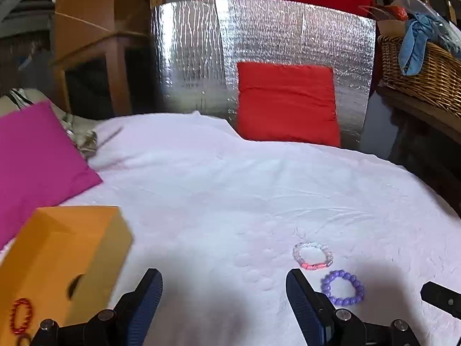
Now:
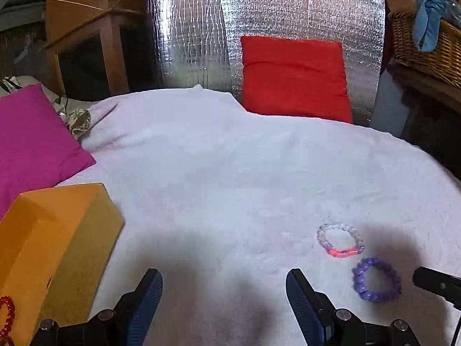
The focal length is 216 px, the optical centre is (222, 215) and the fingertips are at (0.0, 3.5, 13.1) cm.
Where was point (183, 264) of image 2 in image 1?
[181, 275]
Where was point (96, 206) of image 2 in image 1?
[113, 226]
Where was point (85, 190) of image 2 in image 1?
[102, 211]
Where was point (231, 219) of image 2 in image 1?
[222, 238]
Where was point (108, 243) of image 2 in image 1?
[120, 256]
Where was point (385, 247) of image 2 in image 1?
[354, 261]
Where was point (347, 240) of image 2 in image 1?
[319, 255]
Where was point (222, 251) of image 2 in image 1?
[214, 264]
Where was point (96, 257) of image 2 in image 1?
[111, 269]
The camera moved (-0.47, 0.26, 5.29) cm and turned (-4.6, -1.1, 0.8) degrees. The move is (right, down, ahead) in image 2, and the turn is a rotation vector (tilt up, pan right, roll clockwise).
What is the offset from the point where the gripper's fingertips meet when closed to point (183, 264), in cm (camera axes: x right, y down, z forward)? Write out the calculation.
Match in image 1: (181, 275)
Lens distortion: small
With the camera's turn undone = (181, 275) rotated by (4.6, 1.1, -0.8) degrees = (187, 257)
Parallax in y = 257 − 264 = -7 px, too small to triangulate
Estimated depth ≈ 21.5 cm
Right of the camera ≈ -4.0 cm
Down from the camera ≈ 5.0 cm
From the fingertips = (right, down, depth) − fingertips = (-4.0, 5.0, 21.5) − (0.0, 3.5, 13.1) = (-4.0, 1.5, 8.4) cm
If I closed now, would that point be between the fingertips? no
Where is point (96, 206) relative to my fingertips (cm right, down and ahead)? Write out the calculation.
Match in image 1: (113, 226)
Lens distortion: too large to triangulate
Estimated depth ≈ 19.3 cm
Right of the camera ≈ -12.8 cm
Down from the camera ≈ -0.9 cm
From the fingertips = (right, down, depth) − fingertips = (-12.8, -0.9, 19.3) − (0.0, 3.5, 13.1) = (-12.8, -4.4, 6.2) cm
If I closed now, would that point be between the fingertips? no
